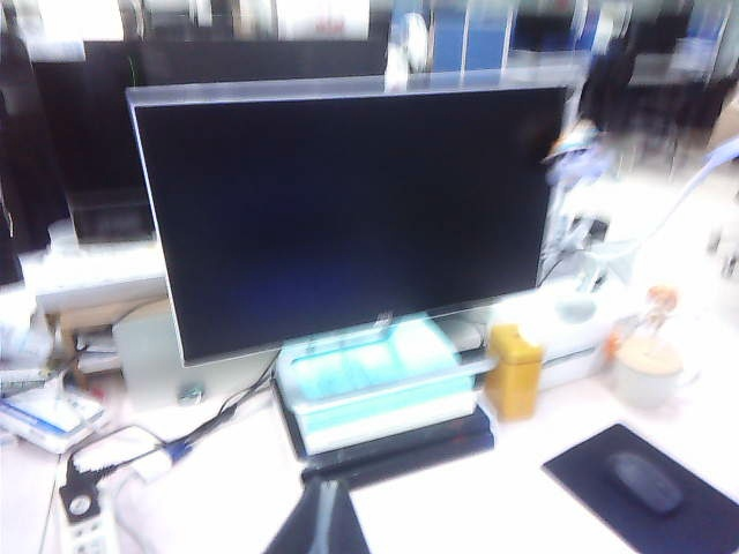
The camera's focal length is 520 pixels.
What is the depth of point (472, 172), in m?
0.669
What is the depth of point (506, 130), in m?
0.657
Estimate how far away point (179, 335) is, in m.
0.636
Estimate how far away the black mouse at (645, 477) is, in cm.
74.1
